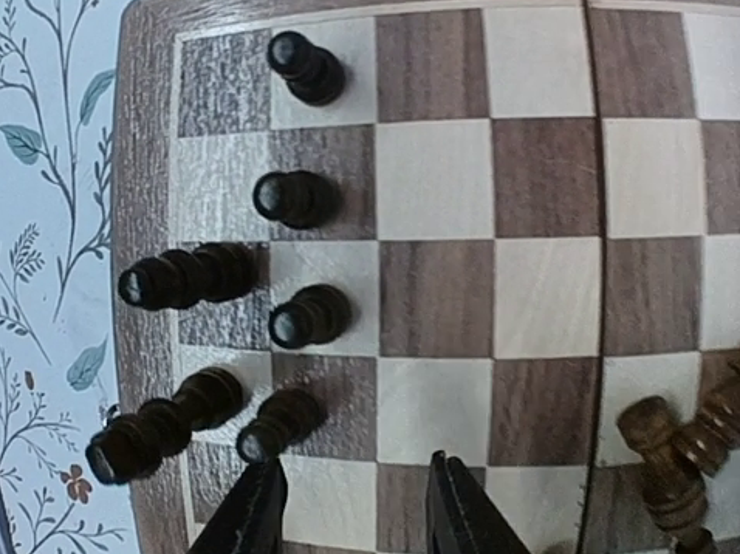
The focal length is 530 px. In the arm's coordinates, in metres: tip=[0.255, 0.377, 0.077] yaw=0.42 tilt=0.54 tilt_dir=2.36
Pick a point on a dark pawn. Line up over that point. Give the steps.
Dark pawn: pixel (315, 76)
Going straight down, the gripper lands at: (385, 416)
Gap right in the image ≈ -0.012 m
Gap up in the image ≈ 0.086 m
Image right, in the arm's axes = (cos(yaw), sin(yaw)) = (cos(0.42), sin(0.42)) = (0.913, 0.408)
Image up, in the arm's axes = (-sin(yaw), cos(yaw)) = (-0.408, 0.913)
Move = gap right × image right + gap up × image up = -0.012 × (0.913, 0.408) + 0.086 × (-0.408, 0.913) = (-0.046, 0.074) m
New position = tip + move = (0.255, 0.377) + (-0.046, 0.074) = (0.209, 0.451) m
Distance to move = √((-0.046)² + 0.074²) = 0.087 m
Lined up already (within 0.02 m)? 0.087 ≥ 0.02, so no
